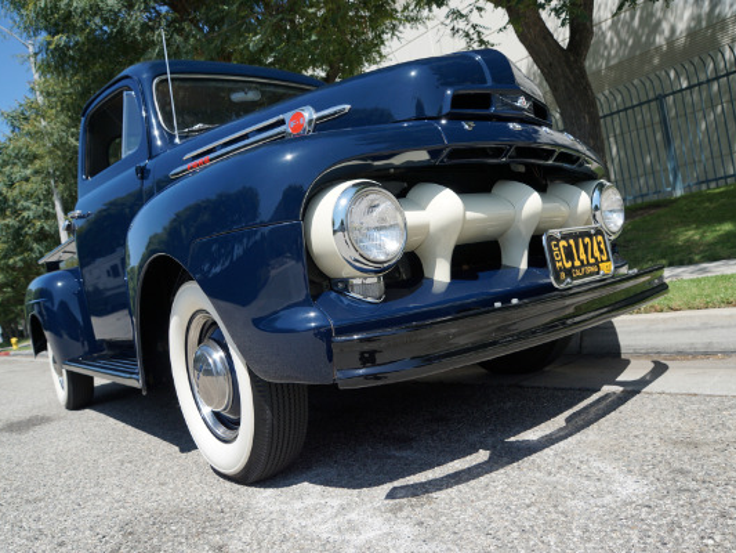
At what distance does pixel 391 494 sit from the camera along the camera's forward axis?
212 cm

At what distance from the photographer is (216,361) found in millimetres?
2454

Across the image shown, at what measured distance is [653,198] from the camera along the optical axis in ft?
36.2

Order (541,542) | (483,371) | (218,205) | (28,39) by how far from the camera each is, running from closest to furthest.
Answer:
(541,542) → (218,205) → (483,371) → (28,39)

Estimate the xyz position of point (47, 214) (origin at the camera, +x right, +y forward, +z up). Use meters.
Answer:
(-10.89, 21.70, 2.09)

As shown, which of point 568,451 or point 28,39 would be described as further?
point 28,39

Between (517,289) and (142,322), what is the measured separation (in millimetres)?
1700

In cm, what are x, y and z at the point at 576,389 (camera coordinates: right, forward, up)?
(102, 306, -55)

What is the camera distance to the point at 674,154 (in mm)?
9983

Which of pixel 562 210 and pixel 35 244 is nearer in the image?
pixel 562 210

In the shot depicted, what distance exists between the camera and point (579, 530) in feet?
5.46

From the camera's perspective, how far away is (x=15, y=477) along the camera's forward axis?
3143 millimetres

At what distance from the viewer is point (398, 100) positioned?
253cm

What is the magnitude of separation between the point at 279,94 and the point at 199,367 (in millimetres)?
1950

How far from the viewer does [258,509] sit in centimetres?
219

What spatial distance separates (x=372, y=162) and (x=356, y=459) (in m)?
1.19

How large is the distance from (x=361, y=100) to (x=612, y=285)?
1267mm

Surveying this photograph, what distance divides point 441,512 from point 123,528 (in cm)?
113

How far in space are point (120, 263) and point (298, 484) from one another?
66.1 inches

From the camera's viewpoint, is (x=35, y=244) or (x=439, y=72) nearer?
(x=439, y=72)

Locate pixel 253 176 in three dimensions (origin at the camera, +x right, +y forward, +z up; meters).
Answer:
(-0.38, 2.12, 0.34)

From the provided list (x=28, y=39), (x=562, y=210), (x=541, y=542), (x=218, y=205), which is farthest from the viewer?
(x=28, y=39)

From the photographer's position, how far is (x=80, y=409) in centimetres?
497
